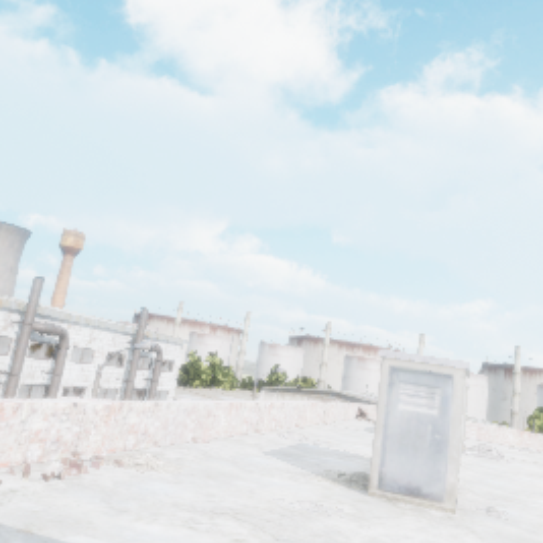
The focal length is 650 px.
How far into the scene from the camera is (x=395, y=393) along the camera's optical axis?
37.0ft

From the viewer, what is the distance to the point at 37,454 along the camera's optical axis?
9257 mm

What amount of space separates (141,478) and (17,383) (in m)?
30.4

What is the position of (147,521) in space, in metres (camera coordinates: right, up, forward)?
(-1.29, -2.53, 7.17)

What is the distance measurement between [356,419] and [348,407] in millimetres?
3095

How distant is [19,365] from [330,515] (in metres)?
31.7

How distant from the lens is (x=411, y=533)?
344 inches

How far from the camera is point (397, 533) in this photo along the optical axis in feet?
28.2

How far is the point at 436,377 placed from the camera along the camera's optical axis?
11143 mm

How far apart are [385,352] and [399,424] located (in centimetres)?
116

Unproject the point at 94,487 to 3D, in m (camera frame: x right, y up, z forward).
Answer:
(-2.17, -2.57, 8.41)

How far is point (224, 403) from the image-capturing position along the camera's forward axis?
16039mm

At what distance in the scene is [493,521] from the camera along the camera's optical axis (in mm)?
10654

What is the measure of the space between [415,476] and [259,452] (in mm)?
4384

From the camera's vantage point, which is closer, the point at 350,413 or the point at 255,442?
the point at 255,442

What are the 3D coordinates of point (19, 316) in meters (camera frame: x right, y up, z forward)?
(-14.59, -2.33, 38.34)

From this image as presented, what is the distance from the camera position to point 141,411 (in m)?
12.0

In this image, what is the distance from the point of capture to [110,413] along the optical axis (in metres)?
10.6

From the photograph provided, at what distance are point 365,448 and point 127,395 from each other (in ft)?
109
